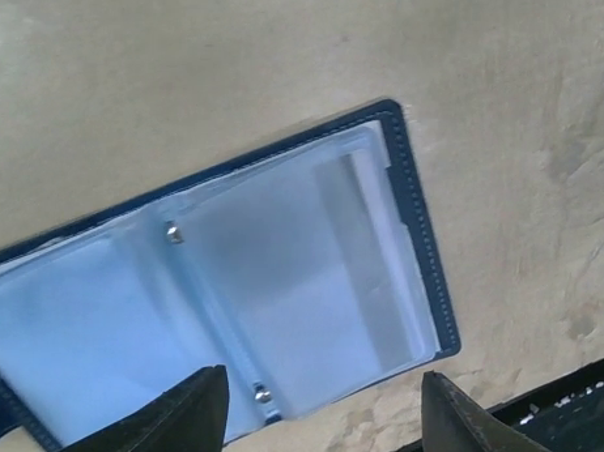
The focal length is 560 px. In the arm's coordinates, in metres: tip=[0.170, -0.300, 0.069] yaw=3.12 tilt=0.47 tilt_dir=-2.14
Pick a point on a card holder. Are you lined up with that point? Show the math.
Card holder: pixel (260, 271)
Spot straight below the gripper: (289, 297)
Error right in the image ≈ -0.009 m
Error up in the image ≈ 0.011 m
Image right, in the arm's axes = (cos(yaw), sin(yaw)) = (cos(3.12), sin(3.12)) = (-1.000, 0.022)
Image up, in the arm's axes = (-sin(yaw), cos(yaw)) = (-0.022, -1.000)
Move = error right × image right + error up × image up = -0.009 × (-1.000, 0.022) + 0.011 × (-0.022, -1.000) = (0.009, -0.011) m
Target = tip + move = (0.170, -0.300) + (0.009, -0.011) = (0.179, -0.311) m
Distance to move = √(0.009² + (-0.011)²) = 0.014 m
Lined up (within 0.02 m)? 0.014 < 0.02, so yes
